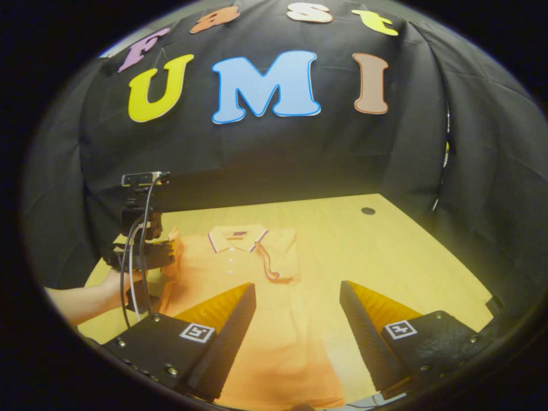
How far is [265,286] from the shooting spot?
33.0 cm

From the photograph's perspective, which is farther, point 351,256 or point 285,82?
point 285,82

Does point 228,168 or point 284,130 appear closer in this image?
point 284,130

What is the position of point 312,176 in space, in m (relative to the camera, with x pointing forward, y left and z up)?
(0.637, -0.137, 0.121)

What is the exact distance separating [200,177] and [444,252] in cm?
82.3

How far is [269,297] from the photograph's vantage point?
0.30 meters

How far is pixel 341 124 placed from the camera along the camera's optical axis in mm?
532

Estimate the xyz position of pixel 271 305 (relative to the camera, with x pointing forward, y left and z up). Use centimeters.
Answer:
(28.6, 1.0, -20.4)

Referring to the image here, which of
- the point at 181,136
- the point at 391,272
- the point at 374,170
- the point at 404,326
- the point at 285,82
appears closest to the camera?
the point at 404,326

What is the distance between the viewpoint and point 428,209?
618mm

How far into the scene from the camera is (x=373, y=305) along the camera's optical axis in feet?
0.29

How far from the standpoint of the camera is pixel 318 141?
22.33 inches

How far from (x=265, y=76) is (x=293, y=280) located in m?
0.64

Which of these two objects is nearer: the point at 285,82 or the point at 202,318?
the point at 202,318

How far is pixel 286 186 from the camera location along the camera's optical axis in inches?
25.86

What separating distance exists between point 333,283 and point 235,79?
0.70m

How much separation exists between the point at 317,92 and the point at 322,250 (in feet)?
1.77

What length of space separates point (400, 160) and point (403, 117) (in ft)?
0.68

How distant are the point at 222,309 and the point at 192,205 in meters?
0.65

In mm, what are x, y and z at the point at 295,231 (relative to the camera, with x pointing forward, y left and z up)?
(505, -61, -83)

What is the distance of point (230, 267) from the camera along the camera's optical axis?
385mm

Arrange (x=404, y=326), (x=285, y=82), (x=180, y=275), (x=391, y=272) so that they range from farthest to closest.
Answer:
1. (x=285, y=82)
2. (x=180, y=275)
3. (x=391, y=272)
4. (x=404, y=326)

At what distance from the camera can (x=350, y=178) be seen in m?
0.65
